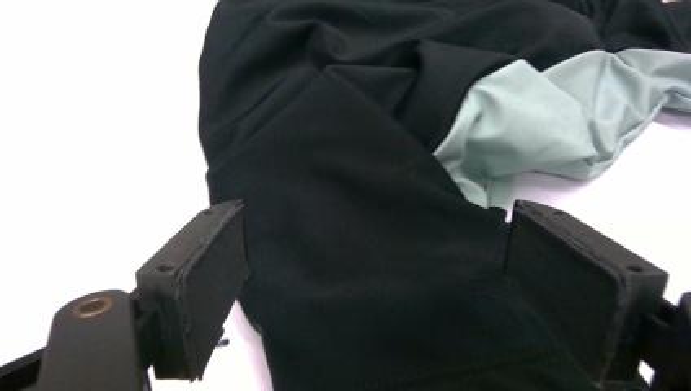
What distance separates the point at (359,320) from the camera?
[A] 11 cm
[B] 63 cm
[C] 35 cm
[D] 20 cm
Answer: A
I'm trying to figure out if the point at (289,311) or the point at (43,313) is closer to the camera. Which?
[A] the point at (289,311)
[B] the point at (43,313)
Answer: A
Calculate the distance from the point at (289,311) to the point at (245,166).
[A] 2 cm
[B] 12 cm
[C] 7 cm
[D] 4 cm
Answer: C
Find the depth of the point at (318,219).
[A] 28 cm
[B] 14 cm
[C] 7 cm
[D] 57 cm
Answer: B
Camera-wise, the point at (157,54) or the point at (326,300), which is closer?
[A] the point at (326,300)
[B] the point at (157,54)
Answer: A
Between the point at (157,54) and the point at (43,313), how far is it?
[A] 32 cm
[B] 15 cm
[C] 68 cm
Answer: B
What is the distance between the camera and the point at (245,166)?
[A] 16 cm
[B] 37 cm
[C] 56 cm
[D] 24 cm
Answer: A
